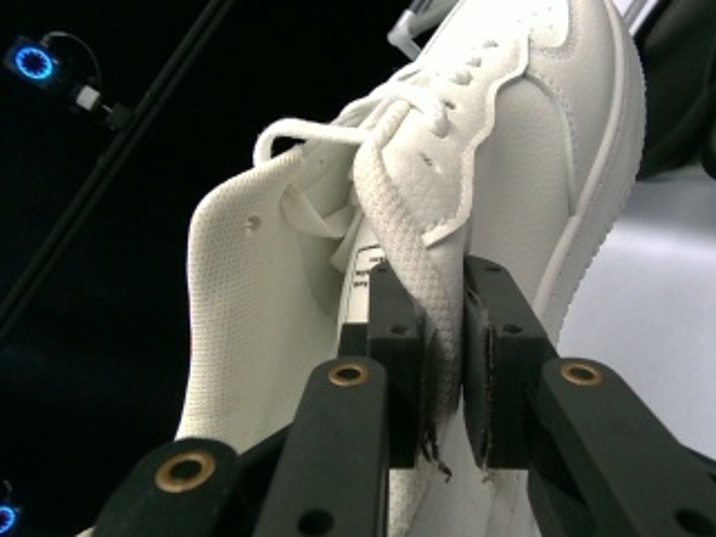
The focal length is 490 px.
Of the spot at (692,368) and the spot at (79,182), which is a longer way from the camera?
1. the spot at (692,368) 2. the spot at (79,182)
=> 2
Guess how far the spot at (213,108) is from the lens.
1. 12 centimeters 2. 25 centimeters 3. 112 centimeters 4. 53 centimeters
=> 3
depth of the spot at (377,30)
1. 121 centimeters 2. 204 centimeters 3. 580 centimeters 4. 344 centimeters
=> 1
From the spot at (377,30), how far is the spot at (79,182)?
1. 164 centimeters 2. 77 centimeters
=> 2
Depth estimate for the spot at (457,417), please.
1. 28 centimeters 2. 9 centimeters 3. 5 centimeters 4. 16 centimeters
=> 2
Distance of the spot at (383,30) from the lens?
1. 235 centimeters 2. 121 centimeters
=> 2
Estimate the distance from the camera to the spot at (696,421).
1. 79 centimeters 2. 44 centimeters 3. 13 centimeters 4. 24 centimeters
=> 4
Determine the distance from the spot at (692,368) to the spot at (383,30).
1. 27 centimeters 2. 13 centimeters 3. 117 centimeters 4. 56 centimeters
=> 3
